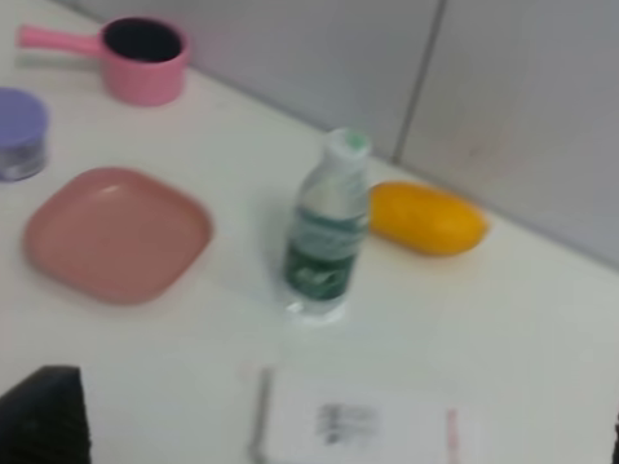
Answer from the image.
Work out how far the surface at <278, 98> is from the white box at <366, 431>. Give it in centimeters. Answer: 40.5 cm
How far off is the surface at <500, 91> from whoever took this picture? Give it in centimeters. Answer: 71.3 cm
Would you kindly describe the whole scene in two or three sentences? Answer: Several items are spread over a white surface in front of a pale grey panelled backdrop. A clear bottle with a green label stands near the middle, with a yellow-orange oblong object behind it and a white, flat box-like object with dark markings in front. To the left are a reddish-pink plate, a small pink pan with a dark interior and a purple-topped container, while dark shapes, probably parts of the gripper, show at the edges.
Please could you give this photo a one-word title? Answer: Tabletop
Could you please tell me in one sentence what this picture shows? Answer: A slightly blurry view of a white tabletop holding a clear bottle with a green label, a pink pan, a reddish-pink plate, a yellow-orange oblong object, a purple-lidded container and a white box-like object.
